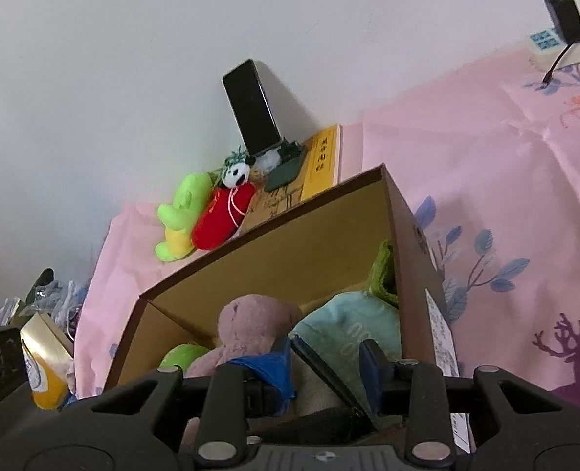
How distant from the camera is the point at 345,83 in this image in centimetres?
58.4

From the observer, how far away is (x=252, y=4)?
1.664ft

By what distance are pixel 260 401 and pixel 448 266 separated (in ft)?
0.836

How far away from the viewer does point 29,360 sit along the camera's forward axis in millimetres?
664

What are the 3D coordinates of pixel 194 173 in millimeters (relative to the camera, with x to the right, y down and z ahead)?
(-206, -134, 759)

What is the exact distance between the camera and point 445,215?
341 mm

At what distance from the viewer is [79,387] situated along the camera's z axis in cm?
60.1

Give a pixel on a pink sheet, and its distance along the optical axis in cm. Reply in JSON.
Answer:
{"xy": [573, 182], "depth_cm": 25.4}

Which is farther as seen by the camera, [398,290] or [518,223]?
[518,223]

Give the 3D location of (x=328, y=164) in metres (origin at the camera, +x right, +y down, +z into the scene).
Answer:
(0.057, -0.108, 0.548)

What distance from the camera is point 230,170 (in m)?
0.631

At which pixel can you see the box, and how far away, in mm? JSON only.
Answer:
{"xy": [279, 251], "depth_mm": 336}

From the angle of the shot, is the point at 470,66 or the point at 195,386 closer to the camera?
the point at 195,386

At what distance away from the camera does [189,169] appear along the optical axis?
2.479ft

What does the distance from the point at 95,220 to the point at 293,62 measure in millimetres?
685

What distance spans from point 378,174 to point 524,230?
0.138 m

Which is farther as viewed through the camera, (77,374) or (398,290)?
(77,374)

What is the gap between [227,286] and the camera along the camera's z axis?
37.6cm

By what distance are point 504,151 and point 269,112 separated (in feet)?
1.225
